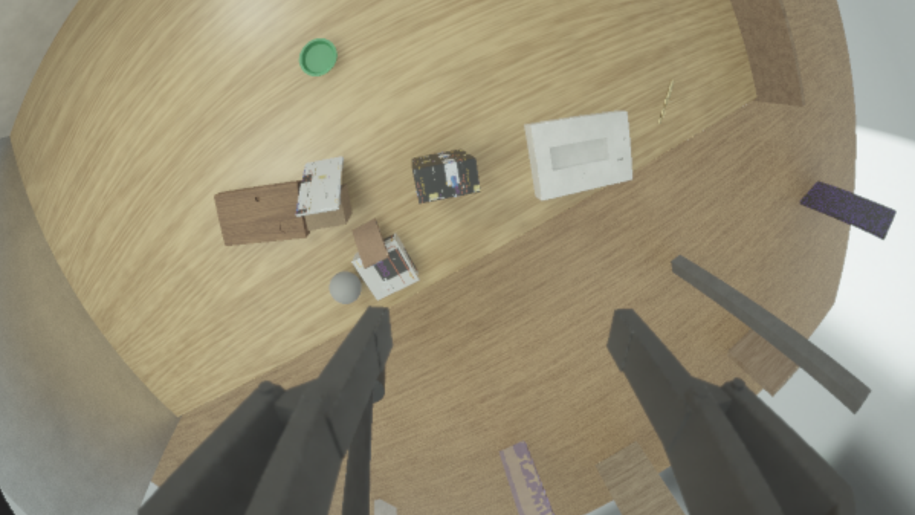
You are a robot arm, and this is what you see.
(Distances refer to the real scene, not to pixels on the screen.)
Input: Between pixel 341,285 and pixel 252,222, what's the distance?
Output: 188 millimeters
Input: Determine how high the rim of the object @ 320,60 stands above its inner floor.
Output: 11 millimeters
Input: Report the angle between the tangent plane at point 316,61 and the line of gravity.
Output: 88°
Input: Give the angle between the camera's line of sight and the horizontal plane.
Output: 65°
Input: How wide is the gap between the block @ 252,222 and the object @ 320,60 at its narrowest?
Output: 168 millimeters
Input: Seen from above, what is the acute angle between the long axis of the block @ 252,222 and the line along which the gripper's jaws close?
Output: 2°
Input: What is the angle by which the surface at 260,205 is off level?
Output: 2°
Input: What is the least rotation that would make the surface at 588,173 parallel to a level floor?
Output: 1°
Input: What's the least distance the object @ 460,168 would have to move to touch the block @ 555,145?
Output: 112 millimeters
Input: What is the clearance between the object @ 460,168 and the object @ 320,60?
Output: 193 millimeters
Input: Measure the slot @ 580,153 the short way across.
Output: 40 millimeters
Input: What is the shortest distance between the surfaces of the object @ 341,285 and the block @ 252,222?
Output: 80 millimeters
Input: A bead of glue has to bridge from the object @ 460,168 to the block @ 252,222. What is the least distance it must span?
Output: 187 millimeters
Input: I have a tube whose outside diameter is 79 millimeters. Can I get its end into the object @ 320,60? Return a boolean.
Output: False
